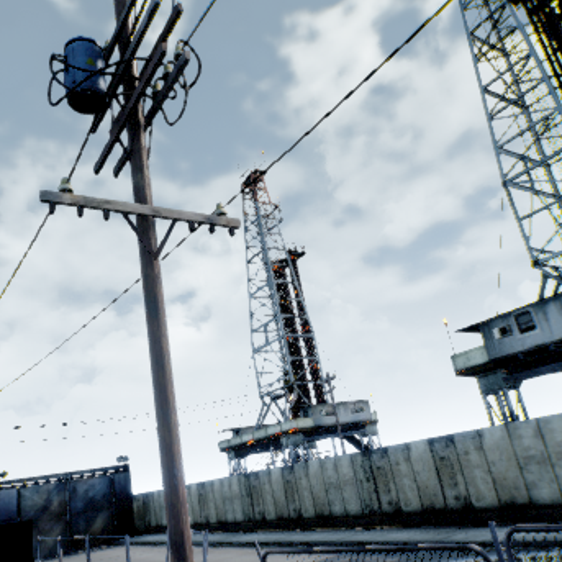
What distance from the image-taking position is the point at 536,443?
18.9m

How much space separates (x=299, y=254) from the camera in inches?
2284

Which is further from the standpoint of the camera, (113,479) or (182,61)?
(113,479)

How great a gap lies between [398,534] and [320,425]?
2358cm

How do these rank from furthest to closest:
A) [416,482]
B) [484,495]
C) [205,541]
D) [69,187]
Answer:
[416,482], [484,495], [205,541], [69,187]

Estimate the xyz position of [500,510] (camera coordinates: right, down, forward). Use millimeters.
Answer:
(8067, 8569, 19760)

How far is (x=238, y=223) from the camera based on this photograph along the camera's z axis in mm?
6499

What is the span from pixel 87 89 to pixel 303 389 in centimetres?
5095

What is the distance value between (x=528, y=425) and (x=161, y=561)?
64.0ft

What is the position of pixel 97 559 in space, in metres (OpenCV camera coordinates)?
(-12.02, 18.17, 32.96)

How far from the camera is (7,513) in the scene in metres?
39.8

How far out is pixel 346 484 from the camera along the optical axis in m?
26.1

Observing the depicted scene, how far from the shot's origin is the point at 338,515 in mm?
26457

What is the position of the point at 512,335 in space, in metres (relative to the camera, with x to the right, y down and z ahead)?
(10.01, 2.43, 23.54)

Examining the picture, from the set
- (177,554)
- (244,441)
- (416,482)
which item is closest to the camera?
(177,554)

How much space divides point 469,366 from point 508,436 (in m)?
5.80

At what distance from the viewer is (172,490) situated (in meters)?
4.80

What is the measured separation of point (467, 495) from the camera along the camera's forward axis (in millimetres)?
20873

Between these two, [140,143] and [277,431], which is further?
[277,431]

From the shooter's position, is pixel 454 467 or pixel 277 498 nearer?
pixel 454 467

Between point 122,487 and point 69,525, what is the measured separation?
5183mm

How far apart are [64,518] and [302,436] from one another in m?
21.0

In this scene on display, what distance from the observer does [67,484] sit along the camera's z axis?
142 ft
